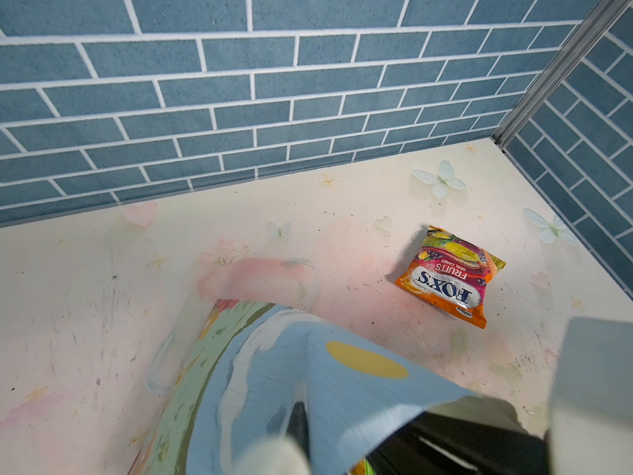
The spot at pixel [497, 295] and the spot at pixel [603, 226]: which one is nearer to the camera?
The spot at pixel [497, 295]

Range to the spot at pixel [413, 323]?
41.4 cm

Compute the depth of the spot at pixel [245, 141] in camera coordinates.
47.1 cm

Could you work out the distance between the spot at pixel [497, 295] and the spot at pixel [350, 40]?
44.9 cm

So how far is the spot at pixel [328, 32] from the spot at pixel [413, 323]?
40.9 cm

